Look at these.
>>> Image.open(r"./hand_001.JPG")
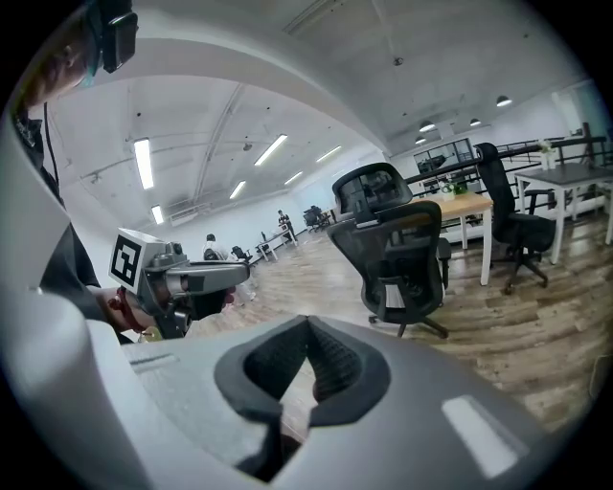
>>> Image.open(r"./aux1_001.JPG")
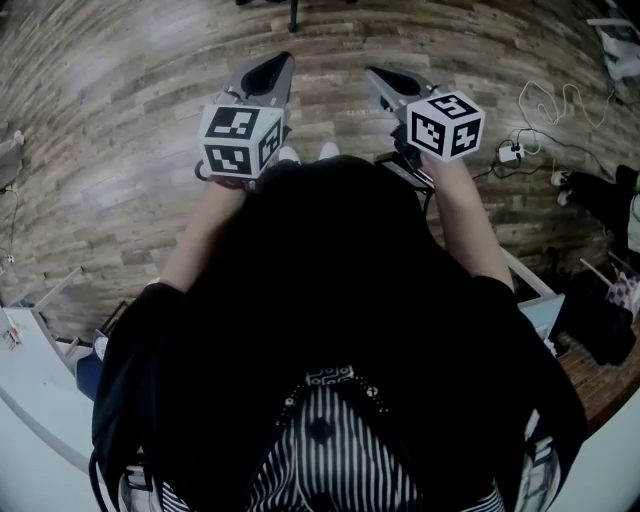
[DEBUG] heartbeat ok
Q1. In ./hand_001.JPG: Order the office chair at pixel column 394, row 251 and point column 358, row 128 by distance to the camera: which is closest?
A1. The office chair at pixel column 394, row 251.

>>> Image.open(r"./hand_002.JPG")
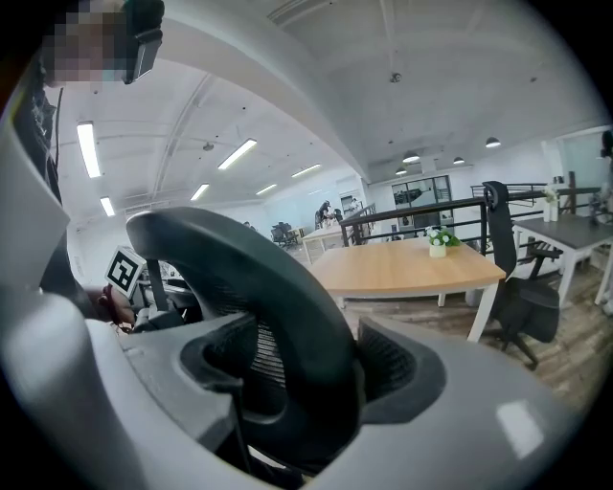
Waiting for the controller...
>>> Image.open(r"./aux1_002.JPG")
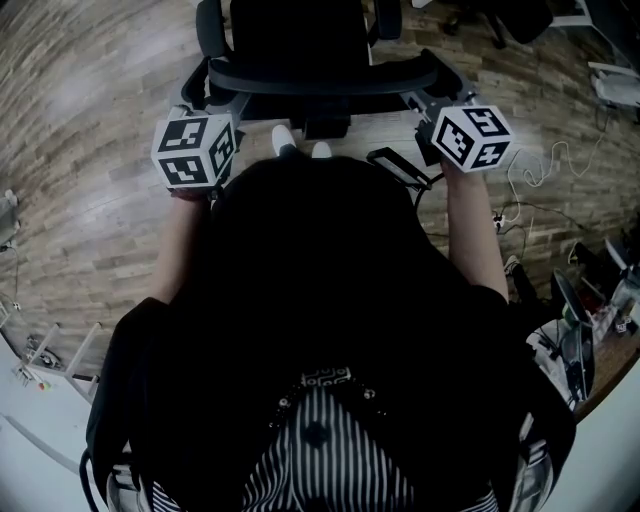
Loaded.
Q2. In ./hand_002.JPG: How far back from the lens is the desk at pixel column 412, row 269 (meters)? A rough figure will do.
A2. 0.7 metres.

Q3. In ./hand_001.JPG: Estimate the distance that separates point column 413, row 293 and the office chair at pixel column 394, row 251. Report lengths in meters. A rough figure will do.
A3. 0.3 metres.

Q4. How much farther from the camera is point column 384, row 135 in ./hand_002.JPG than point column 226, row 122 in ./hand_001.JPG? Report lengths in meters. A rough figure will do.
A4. 1.5 metres.

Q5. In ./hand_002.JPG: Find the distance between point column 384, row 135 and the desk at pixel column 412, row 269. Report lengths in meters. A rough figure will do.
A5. 5.1 metres.

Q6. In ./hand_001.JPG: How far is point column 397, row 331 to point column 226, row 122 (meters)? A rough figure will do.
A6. 4.1 metres.

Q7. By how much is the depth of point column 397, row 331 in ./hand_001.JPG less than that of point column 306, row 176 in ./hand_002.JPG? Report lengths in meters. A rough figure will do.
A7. 5.2 metres.

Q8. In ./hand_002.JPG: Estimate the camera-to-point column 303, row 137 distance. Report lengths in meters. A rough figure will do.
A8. 4.1 metres.

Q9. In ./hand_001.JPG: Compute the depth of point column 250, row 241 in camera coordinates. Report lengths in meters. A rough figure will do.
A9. 6.2 metres.

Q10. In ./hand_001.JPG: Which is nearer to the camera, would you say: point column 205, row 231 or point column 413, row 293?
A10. Point column 413, row 293.

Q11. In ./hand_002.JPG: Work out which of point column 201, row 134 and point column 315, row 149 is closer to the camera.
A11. Point column 201, row 134.

